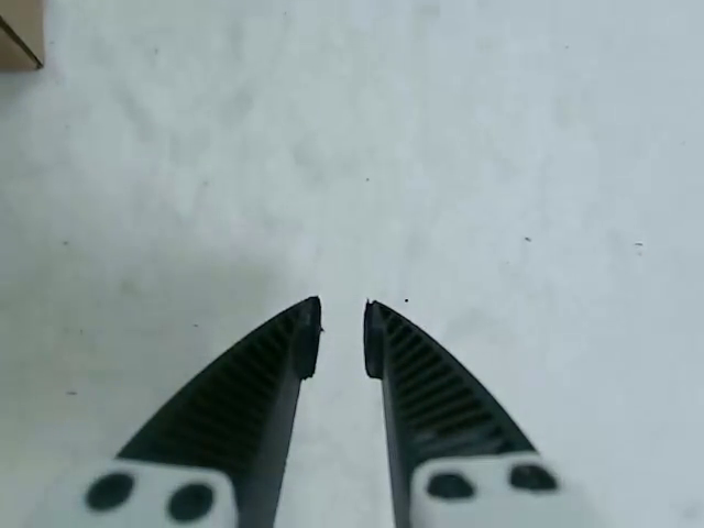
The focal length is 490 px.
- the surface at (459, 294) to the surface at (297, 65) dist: 11.6 cm
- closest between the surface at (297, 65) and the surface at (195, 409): the surface at (195, 409)
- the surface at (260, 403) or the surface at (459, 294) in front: the surface at (260, 403)
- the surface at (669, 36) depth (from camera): 23.4 cm
